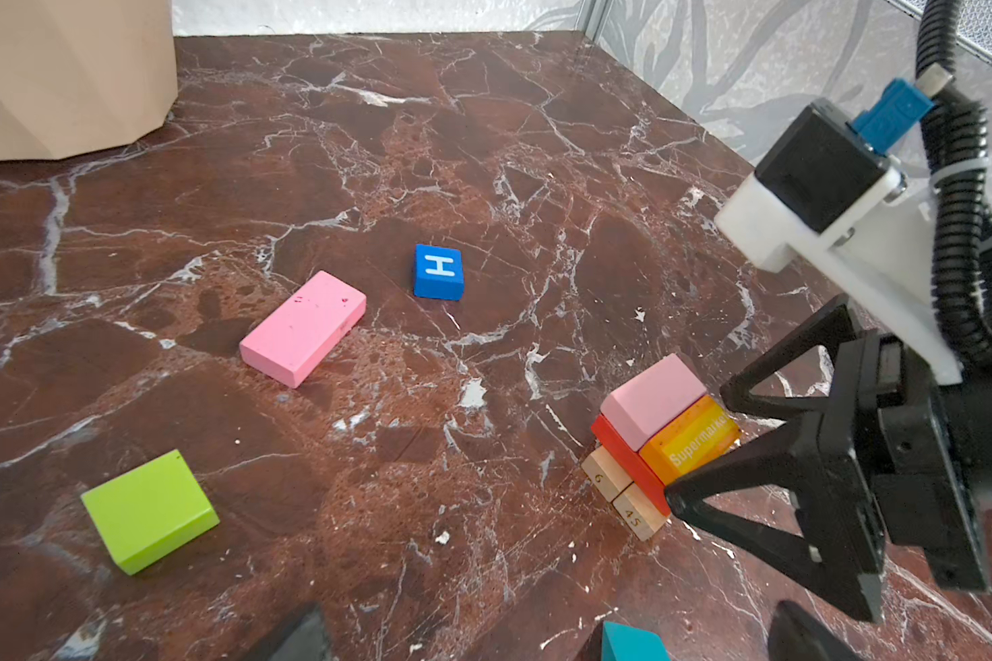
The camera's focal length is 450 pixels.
Horizontally in the image, is the orange block at 702,433 on the left or the right of the pink block at 289,343?

right

In the image, should the pink block at 289,343 move up or down to reach the green cube at 149,509?

down

With the green cube at 149,509 as the goal, is the required motion of the orange block at 702,433 to the left or to the right in the image?

left

compared to the green cube at 149,509, is the orange block at 702,433 farther from or closer to the camera?

farther

Would the fingertips end up beyond the pink block at 289,343 if the gripper moved forward exactly 6.6 centimetres? True or false?

False

